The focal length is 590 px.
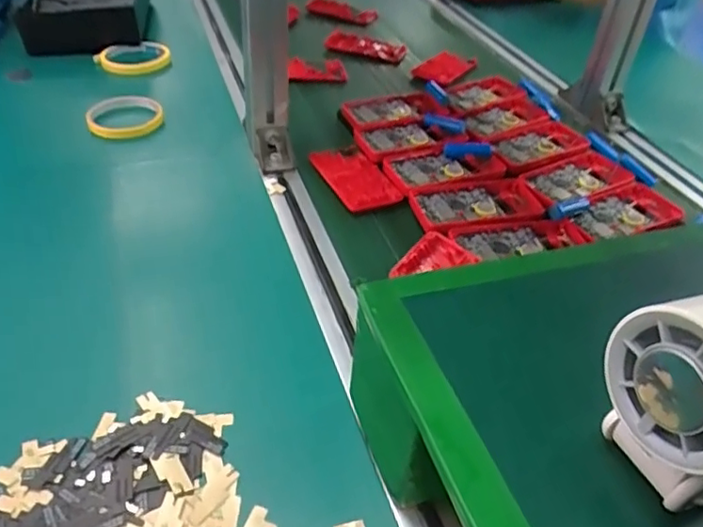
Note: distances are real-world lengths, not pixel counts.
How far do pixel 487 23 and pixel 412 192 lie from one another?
1.964 feet

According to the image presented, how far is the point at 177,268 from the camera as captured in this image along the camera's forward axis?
1.266m

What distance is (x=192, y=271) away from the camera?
4.146 ft

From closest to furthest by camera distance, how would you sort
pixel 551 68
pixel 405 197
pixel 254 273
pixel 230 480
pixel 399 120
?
pixel 230 480 < pixel 405 197 < pixel 399 120 < pixel 551 68 < pixel 254 273

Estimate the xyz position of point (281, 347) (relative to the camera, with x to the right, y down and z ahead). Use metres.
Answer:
(-0.160, 0.193, 1.367)

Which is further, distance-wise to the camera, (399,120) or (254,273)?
(254,273)

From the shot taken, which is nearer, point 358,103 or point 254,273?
point 358,103

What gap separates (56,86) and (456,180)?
22.05 inches

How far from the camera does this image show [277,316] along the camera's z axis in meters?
1.331

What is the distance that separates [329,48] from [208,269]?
1.931 feet

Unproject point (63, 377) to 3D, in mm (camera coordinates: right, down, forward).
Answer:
(-660, 262, 1363)

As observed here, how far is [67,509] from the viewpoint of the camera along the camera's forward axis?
13.62 inches

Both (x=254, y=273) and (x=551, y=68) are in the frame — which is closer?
(x=551, y=68)

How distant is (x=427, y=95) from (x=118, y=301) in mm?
878

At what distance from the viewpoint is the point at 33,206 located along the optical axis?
42.24 inches

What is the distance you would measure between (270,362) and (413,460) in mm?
1109

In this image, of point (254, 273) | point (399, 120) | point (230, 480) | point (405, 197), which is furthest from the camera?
point (254, 273)

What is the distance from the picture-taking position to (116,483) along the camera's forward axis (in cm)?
36.1

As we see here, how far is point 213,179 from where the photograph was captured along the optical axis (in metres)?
1.083

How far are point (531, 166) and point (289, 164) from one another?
259 mm

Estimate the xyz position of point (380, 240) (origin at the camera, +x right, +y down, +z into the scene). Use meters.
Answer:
(0.028, -0.022, 0.579)

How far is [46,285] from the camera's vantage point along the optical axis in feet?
4.009

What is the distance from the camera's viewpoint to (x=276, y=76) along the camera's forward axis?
591mm
